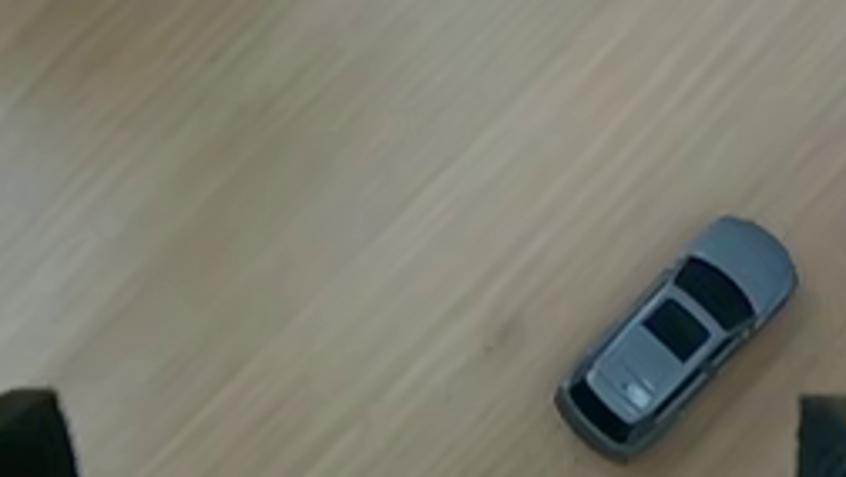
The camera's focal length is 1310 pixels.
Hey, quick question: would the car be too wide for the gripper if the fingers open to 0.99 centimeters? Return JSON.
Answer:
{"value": true}
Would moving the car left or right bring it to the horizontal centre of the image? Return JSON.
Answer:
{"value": "left"}
